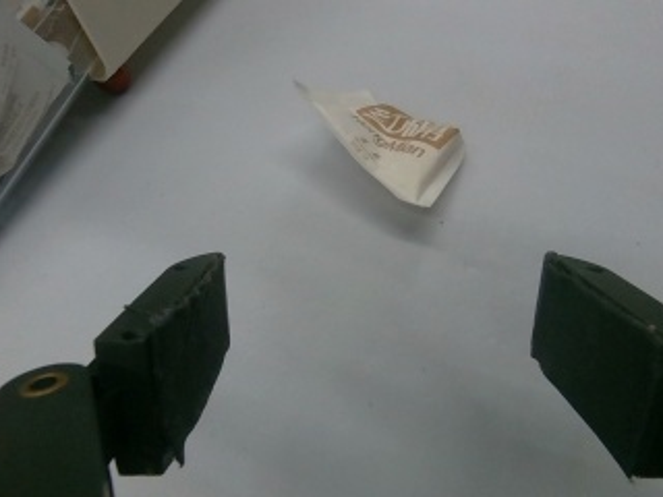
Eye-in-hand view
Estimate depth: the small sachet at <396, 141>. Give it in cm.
17.0
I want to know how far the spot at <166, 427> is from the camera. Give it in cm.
6.8
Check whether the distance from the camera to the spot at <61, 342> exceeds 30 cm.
No.
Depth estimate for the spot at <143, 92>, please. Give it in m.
0.225
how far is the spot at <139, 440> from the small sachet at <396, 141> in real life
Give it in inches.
5.3
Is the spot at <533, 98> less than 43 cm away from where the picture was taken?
Yes.
